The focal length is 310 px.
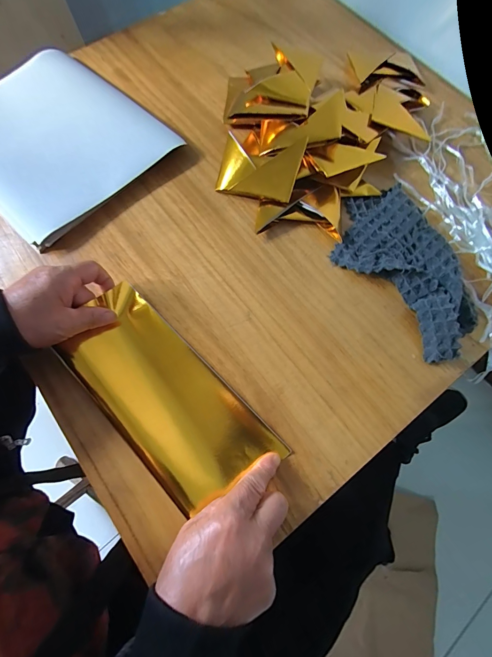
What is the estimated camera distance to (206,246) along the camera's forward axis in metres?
0.357

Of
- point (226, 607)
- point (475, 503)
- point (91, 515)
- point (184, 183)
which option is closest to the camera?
point (226, 607)

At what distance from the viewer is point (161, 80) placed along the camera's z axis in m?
0.437

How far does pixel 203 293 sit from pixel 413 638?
30.79 inches

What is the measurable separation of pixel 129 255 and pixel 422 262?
331 millimetres

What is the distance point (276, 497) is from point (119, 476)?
144 millimetres

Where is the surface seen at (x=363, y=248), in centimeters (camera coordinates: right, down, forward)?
(13.6, -9.2, 35.7)

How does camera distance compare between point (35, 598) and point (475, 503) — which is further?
point (475, 503)

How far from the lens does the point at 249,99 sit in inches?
15.11

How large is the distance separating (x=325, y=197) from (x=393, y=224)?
8.8 centimetres

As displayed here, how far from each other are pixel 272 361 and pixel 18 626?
0.972ft

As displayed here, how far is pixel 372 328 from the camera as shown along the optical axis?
0.330m

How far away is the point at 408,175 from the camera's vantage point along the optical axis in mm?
404

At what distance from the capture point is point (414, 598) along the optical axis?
2.041 ft

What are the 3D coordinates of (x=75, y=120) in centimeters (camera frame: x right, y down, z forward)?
(-21.7, -26.5, 39.6)

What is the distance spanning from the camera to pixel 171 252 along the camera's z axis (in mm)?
357

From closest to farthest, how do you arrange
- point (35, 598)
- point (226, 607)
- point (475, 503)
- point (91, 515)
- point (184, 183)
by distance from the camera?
point (226, 607) → point (35, 598) → point (184, 183) → point (91, 515) → point (475, 503)

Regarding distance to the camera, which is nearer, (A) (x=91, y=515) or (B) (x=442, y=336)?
(B) (x=442, y=336)

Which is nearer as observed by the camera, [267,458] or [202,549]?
[202,549]

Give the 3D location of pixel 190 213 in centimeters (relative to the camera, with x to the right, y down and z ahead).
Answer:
(-6.7, -13.8, 37.2)

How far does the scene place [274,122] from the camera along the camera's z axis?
15.25 inches

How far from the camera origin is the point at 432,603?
618mm

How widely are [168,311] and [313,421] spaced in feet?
0.614
